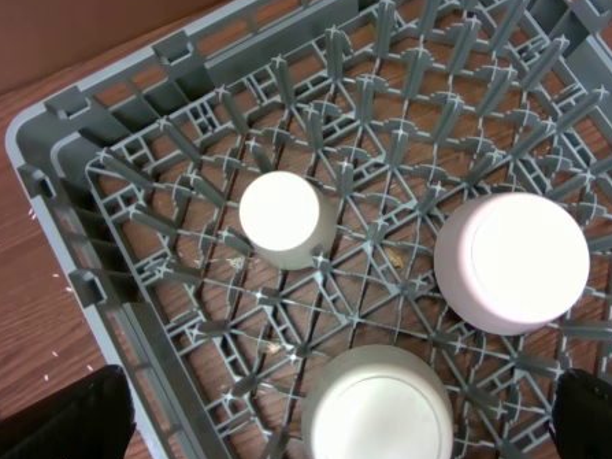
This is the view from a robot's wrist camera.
[request] How far away does the rack at (58, 134) sit from the point where this was shot? Round it. Tell me briefly.
[reply] Somewhere near 39 cm.
[request] Along the viewing direction, how far away is point (267, 69)? Round it. Tell me briefly.
[reply] Looks like 45 cm.
[request] Point (106, 248) is how far from the camera? Round it. Answer in a sentence.
[reply] Its depth is about 41 cm.
[request] So how far is the rack at (58, 134) from point (106, 248)? Round it. Answer in a sentence.
[reply] That's roughly 10 cm.
[request] What is the depth value of point (378, 37)? Round it. Answer in a sentence.
[reply] The depth is 42 cm.
[request] Please compute the straight-line distance between point (264, 22) and point (368, 204). Round it. Tell me briefly.
[reply] Somewhere around 20 cm.
[request] depth from camera for point (368, 204)
Round it. Tell me briefly.
[reply] Roughly 42 cm.
